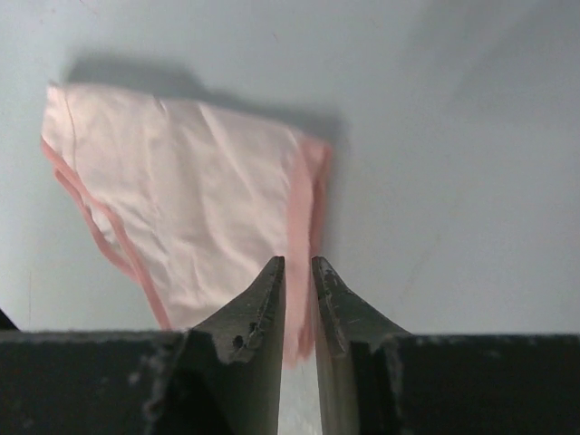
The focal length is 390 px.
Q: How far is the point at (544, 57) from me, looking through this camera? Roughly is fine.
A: Around 166 millimeters.
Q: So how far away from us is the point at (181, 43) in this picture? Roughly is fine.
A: Around 242 millimeters.
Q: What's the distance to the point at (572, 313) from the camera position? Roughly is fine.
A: Around 182 millimeters.
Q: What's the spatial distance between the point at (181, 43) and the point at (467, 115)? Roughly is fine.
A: Around 173 millimeters.
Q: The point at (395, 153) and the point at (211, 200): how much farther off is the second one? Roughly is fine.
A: Around 55 millimeters.
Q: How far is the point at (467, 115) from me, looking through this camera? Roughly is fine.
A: Around 184 millimeters.
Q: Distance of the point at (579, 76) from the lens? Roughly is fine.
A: Around 162 millimeters.
